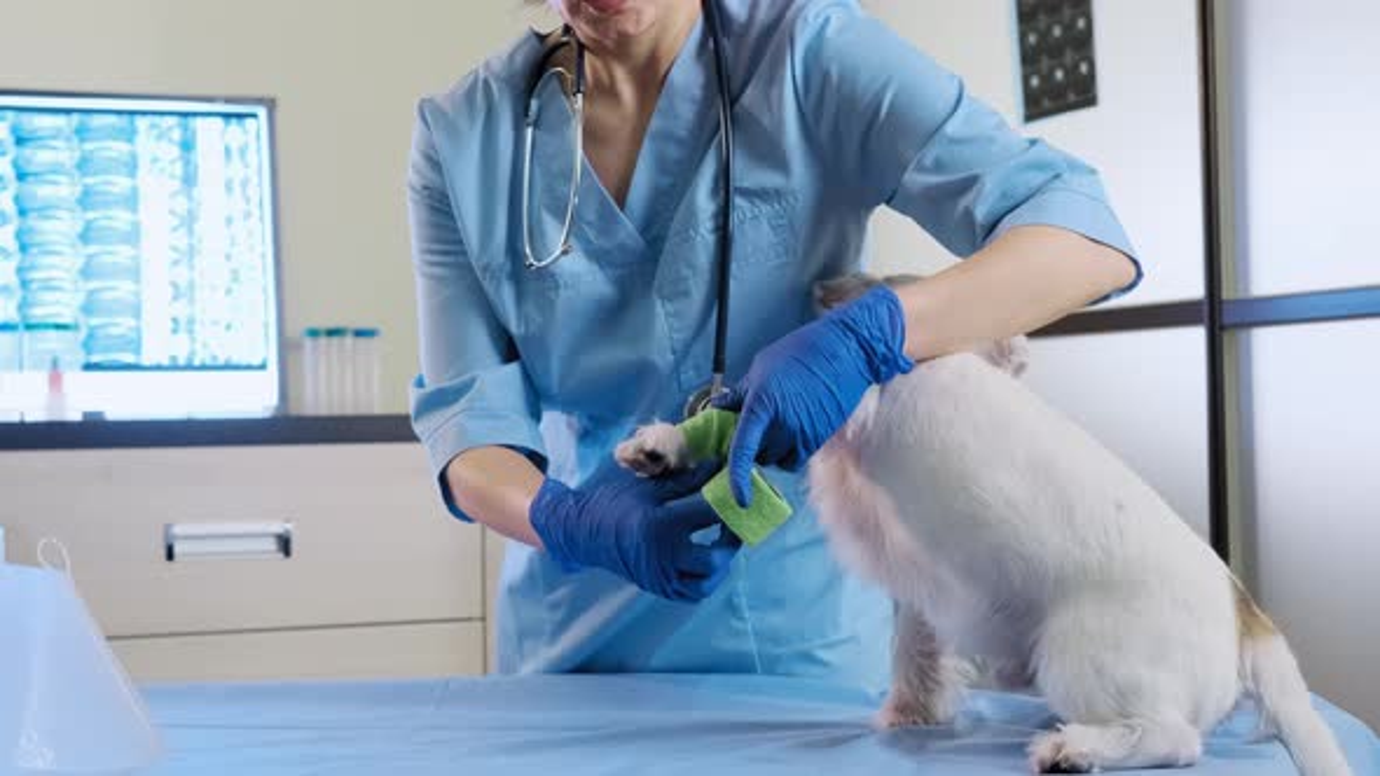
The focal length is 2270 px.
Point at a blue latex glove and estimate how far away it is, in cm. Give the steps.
Location: (812, 384)
Edge pixels: (728, 466), (899, 300)
Apparent span = sqrt((899 - 728)^2 + (466 - 300)^2) = 238 px
True span: about 16.7 cm
Distance from the camera = focal length * true span / apparent span = 2270 * 16.7 / 238 = 159.3 cm
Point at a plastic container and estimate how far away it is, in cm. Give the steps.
Location: (312, 370)
Edge pixels: (312, 328), (312, 414)
Apparent span = 414 - 328 = 86 px
True span: about 11.5 cm
Distance from the camera = focal length * true span / apparent span = 2270 * 11.5 / 86 = 303.5 cm
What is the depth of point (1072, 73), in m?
2.688
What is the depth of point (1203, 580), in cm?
157.5
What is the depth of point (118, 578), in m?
2.616
